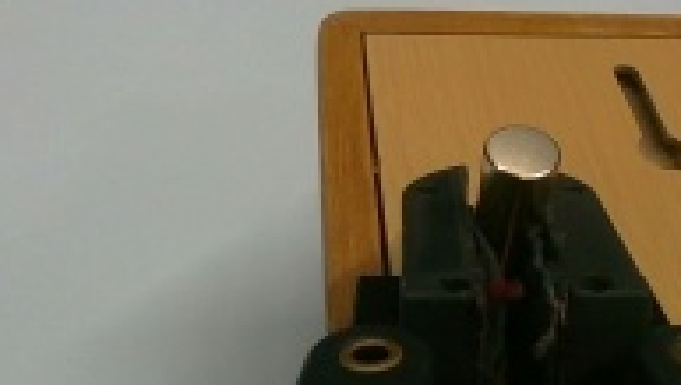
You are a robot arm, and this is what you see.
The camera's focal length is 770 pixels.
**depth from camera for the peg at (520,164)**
89 millimetres

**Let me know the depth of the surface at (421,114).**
130 millimetres

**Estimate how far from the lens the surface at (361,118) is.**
127 millimetres

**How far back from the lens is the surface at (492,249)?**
93 millimetres

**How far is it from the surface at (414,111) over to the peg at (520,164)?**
44 millimetres

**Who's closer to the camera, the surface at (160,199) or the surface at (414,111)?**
the surface at (414,111)

